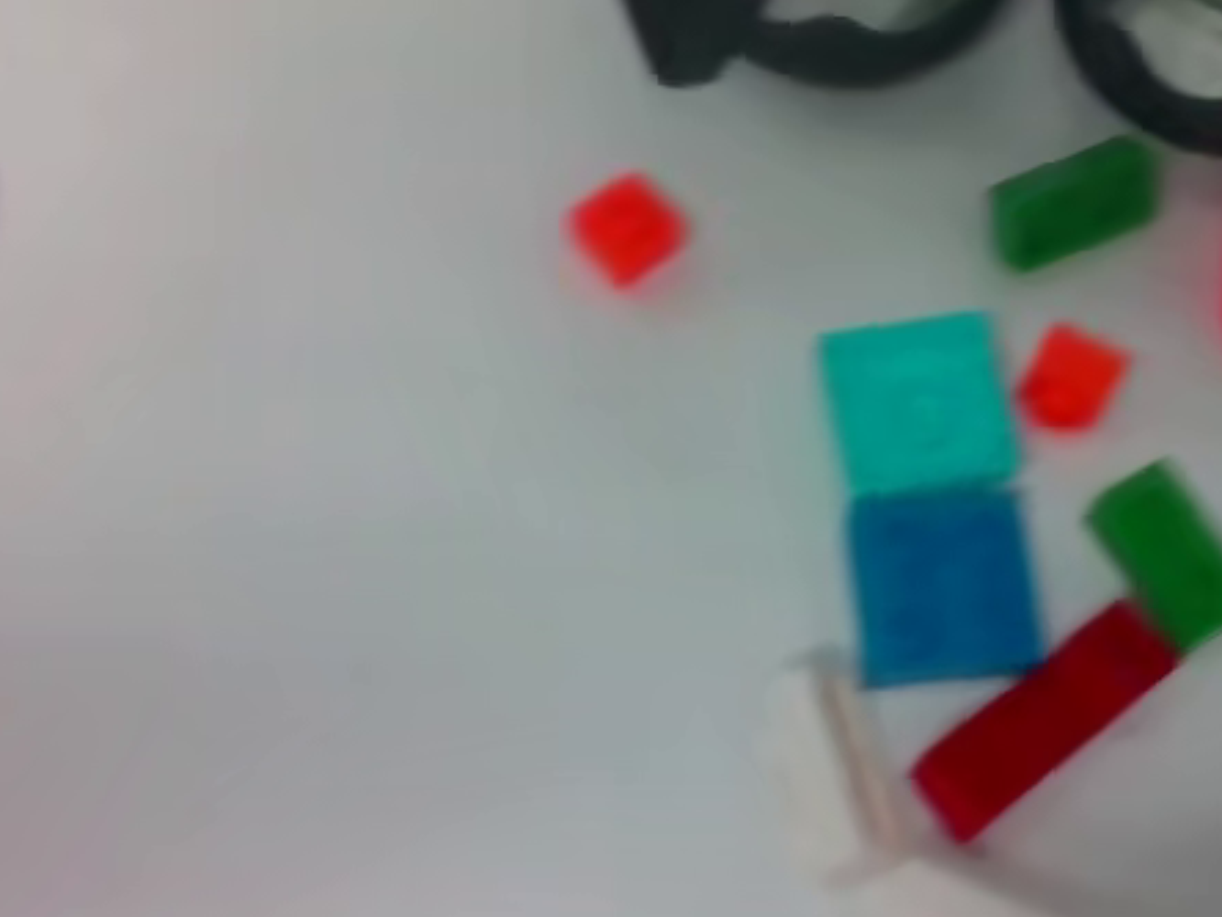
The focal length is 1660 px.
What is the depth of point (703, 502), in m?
0.305
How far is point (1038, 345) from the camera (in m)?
0.325
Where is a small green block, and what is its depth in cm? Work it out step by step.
Position in the image: (1069, 207)
Edges: (1061, 161), (1093, 246)
Span in pixels = √((1093 - 1061)² + (246 - 161)²) = 91 px
Real span ≈ 1.8 cm
Distance = focal length × real span / span in pixels = 1660 × 1.8 / 91 = 32.8 cm
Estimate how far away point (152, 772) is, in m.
0.276
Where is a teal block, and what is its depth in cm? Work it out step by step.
Position in the image: (915, 395)
Edges: (836, 422), (1004, 391)
Span in pixels = √((1004 - 836)² + (422 - 391)²) = 171 px
Real span ≈ 3.2 cm
Distance = focal length × real span / span in pixels = 1660 × 3.2 / 171 = 31.1 cm
